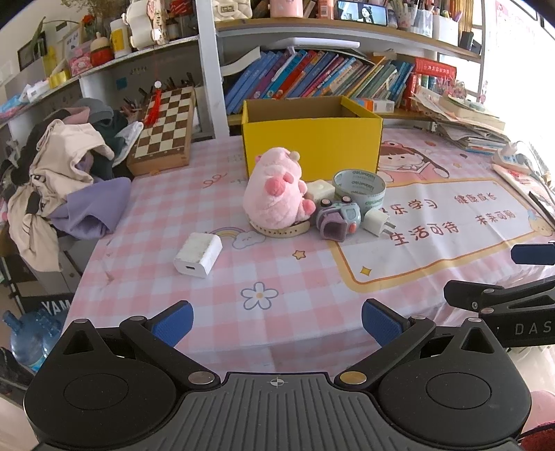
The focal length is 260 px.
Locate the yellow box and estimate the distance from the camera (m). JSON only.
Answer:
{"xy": [310, 141], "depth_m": 0.396}

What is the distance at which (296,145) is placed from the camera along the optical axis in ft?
1.309

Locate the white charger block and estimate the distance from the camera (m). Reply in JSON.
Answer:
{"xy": [198, 255], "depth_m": 0.289}

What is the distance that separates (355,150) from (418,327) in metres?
0.390

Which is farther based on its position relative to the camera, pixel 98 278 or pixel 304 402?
pixel 98 278

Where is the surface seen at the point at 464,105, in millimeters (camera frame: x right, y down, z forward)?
(560, -403, 548)

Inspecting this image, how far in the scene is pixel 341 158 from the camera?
1.382 ft

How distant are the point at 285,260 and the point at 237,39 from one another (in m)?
0.820

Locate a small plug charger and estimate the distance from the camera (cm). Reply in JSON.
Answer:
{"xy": [376, 221], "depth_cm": 32.4}

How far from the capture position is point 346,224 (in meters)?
0.309

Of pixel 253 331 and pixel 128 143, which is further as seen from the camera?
pixel 128 143

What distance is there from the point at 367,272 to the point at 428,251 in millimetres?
101

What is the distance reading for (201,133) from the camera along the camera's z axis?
0.716 m

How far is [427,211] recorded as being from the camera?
369 millimetres

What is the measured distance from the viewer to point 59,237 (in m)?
0.421

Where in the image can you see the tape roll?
(359, 187)

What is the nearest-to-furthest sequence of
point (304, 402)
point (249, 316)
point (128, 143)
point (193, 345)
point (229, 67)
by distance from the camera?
point (304, 402) < point (193, 345) < point (249, 316) < point (128, 143) < point (229, 67)

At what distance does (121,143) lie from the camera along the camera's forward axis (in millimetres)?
500

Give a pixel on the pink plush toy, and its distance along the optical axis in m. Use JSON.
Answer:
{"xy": [274, 189], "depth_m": 0.274}

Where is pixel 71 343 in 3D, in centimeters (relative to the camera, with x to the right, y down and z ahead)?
(-7.3, 3.7, 6.4)

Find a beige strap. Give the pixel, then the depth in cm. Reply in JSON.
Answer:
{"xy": [283, 230], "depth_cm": 32.9}

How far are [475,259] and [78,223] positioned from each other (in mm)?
631

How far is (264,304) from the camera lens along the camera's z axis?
0.876 feet
